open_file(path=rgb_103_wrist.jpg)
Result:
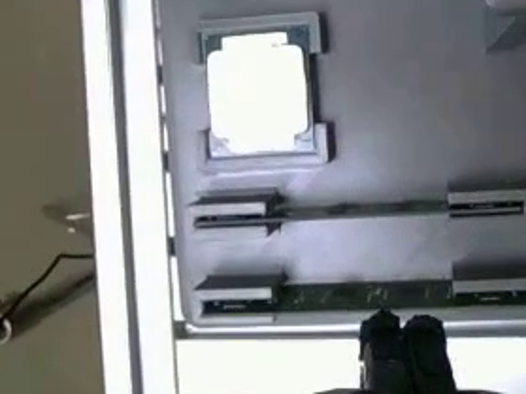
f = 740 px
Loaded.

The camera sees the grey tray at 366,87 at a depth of 31.6 centimeters.
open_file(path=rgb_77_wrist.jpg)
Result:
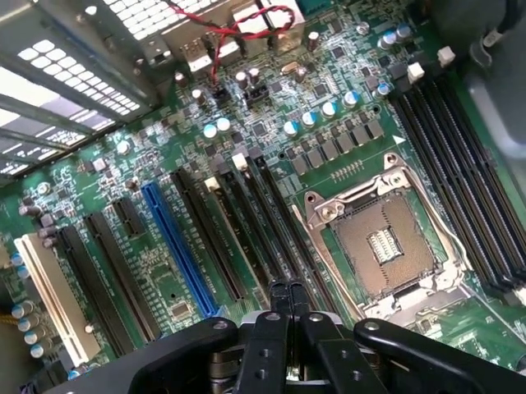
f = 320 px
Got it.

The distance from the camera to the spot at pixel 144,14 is 15.2 centimeters.
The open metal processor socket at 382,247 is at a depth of 20.3 centimeters.
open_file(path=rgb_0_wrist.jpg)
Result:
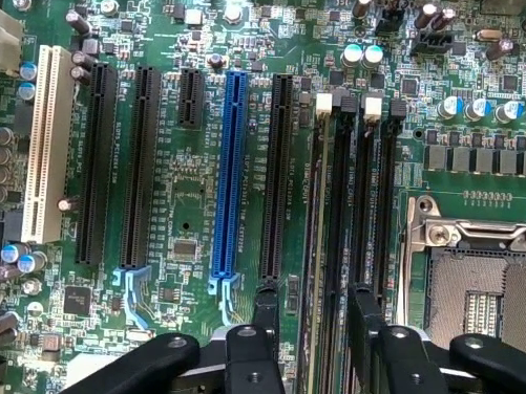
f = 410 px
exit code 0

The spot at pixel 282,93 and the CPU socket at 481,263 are 11.6 centimeters apart.
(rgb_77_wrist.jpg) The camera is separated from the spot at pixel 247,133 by 20.5 centimeters.
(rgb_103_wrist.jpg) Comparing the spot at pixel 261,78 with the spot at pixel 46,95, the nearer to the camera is the spot at pixel 261,78.
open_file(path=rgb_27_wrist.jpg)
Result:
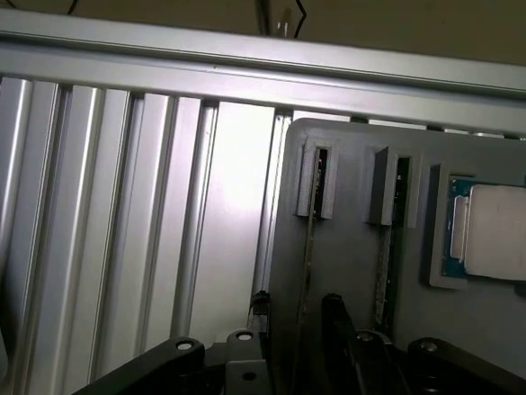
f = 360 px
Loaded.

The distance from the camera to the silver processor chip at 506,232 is 15.8 centimeters.
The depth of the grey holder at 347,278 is 17.3 centimeters.
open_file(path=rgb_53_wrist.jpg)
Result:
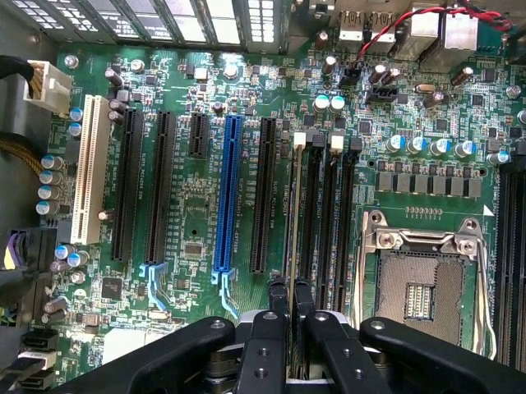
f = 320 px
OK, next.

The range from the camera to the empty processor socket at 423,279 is 18.7 centimeters.
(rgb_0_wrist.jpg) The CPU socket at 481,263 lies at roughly 17.9 centimeters from the camera.
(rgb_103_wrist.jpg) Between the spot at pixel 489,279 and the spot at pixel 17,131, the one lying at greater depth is the spot at pixel 17,131.
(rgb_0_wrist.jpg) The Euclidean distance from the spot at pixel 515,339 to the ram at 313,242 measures 9.9 centimeters.
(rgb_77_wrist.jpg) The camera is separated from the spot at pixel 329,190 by 20.4 centimeters.
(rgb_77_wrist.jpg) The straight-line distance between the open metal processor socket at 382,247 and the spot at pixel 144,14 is 18.3 centimeters.
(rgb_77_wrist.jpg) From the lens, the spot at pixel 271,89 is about 20.5 centimeters away.
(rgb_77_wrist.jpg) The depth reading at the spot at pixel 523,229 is 19.8 centimeters.
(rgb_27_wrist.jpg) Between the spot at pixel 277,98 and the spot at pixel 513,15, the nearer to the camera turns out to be the spot at pixel 277,98.
